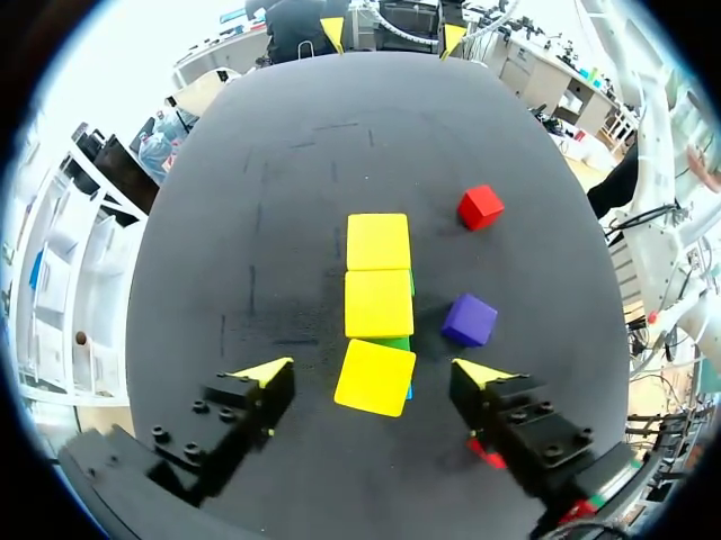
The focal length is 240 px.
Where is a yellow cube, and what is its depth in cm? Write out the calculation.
Position in the image: (379, 242)
Opposite edges: (347, 242), (409, 242)
Span in pixels = 409 - 347 = 62 px
Physical span ≈ 3.0 cm
Depth = focal length · physical span / span in pixels = 240 · 3.0 / 62 = 11.6 cm
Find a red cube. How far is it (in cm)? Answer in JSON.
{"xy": [481, 207], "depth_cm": 19.4}
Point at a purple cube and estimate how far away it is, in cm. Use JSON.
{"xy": [469, 323], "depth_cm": 16.1}
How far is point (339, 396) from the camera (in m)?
0.09
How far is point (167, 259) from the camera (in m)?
0.21
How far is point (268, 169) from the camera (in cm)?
24.9
